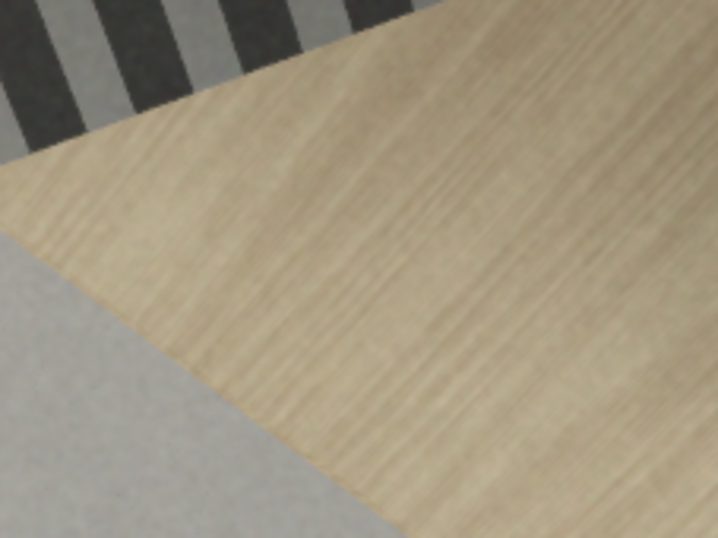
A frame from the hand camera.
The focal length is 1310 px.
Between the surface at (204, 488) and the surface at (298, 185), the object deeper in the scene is the surface at (204, 488).
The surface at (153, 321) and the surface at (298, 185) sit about 34 millimeters from each other.
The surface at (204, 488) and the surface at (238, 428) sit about 60 millimeters from each other.
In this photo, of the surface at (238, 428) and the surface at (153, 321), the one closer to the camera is the surface at (153, 321).
